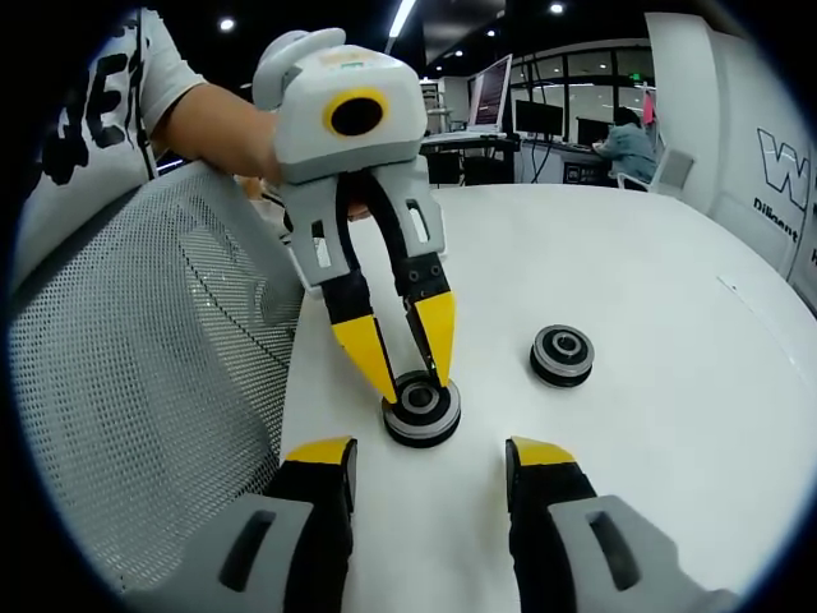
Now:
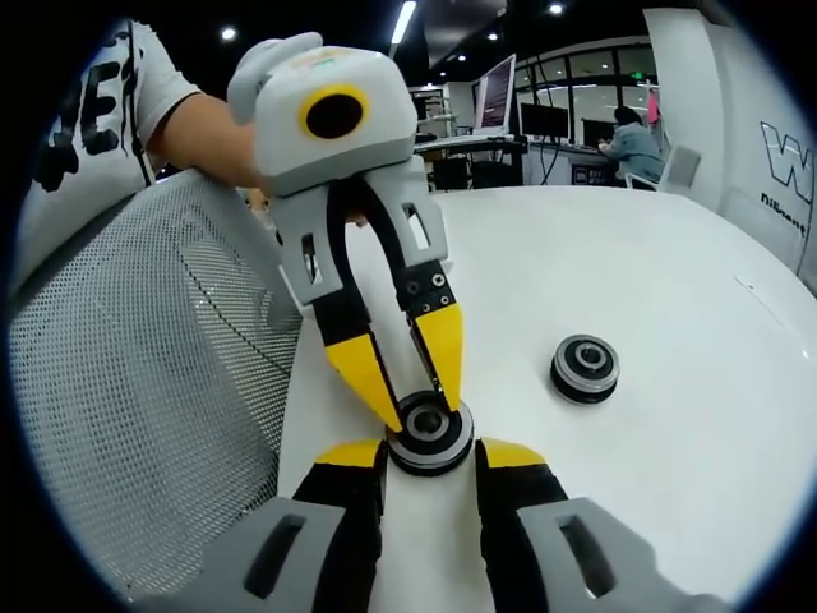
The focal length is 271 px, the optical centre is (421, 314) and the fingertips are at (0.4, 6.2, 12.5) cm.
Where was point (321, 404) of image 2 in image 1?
[320, 382]
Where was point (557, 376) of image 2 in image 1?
[535, 360]
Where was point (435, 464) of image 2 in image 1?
[425, 434]
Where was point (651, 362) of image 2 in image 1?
[626, 352]
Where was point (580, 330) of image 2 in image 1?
[558, 320]
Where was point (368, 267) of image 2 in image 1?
[368, 256]
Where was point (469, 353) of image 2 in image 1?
[459, 336]
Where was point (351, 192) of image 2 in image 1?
[357, 186]
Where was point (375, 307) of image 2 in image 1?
[375, 292]
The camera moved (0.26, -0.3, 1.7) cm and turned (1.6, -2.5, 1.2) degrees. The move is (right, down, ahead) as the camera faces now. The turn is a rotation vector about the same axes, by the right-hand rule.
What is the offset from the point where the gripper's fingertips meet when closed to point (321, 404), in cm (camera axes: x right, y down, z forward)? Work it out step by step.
In image 1: (320, 382)
Lens distortion: too large to triangulate
Depth ≈ 15.4 cm
Right of the camera ≈ -6.2 cm
Down from the camera ≈ 5.6 cm
From the fingertips = (right, down, depth) - fingertips = (-6.2, 5.6, 15.4) - (0.4, 6.2, 12.5) = (-6.6, -0.6, 2.9) cm
Between the fingers? no
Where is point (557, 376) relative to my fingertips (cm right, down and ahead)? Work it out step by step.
In image 1: (535, 360)
Lens distortion: too large to triangulate
Depth ≈ 13.4 cm
Right of the camera ≈ 7.5 cm
Down from the camera ≈ 3.4 cm
From the fingertips = (right, down, depth) - fingertips = (7.5, 3.4, 13.4) - (0.4, 6.2, 12.5) = (7.1, -2.8, 0.9) cm
Between the fingers? no
